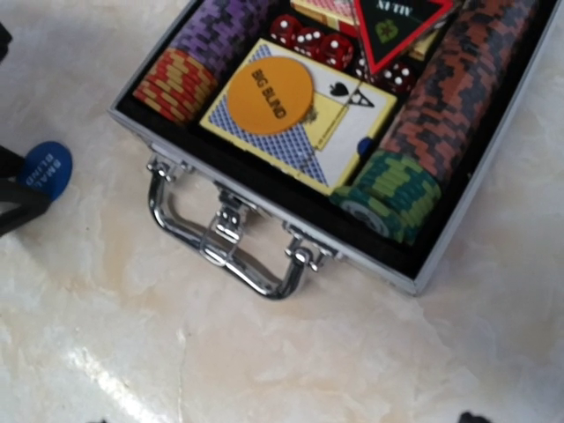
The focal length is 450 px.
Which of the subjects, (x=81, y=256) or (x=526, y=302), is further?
(x=81, y=256)

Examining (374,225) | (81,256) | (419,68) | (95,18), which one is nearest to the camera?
(374,225)

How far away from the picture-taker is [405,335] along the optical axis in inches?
8.62

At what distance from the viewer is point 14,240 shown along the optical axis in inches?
11.41

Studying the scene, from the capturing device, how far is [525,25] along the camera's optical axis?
212 mm

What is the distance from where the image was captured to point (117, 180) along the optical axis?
283 millimetres

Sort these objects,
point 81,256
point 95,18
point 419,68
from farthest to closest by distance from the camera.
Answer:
1. point 95,18
2. point 81,256
3. point 419,68

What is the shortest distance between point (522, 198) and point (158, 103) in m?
0.20

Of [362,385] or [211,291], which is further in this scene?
[211,291]

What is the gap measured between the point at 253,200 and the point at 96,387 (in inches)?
5.83

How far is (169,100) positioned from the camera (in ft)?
0.79

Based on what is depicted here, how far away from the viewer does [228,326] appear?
0.24 m

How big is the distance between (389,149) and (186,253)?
0.13 m

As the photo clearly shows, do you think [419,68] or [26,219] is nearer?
[419,68]

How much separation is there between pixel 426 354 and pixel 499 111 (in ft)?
0.42

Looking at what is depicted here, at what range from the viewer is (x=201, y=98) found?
252 millimetres

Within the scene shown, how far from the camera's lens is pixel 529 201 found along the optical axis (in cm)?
22.2

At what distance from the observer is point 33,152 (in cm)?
30.6

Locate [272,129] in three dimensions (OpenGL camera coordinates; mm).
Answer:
(-3, 44, -236)

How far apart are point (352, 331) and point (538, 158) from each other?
14.0 cm

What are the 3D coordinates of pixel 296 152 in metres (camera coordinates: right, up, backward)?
(0.010, 0.030, -0.232)

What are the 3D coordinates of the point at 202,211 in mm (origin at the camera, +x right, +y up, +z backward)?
(-44, 0, -263)

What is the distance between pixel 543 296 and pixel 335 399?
119 mm
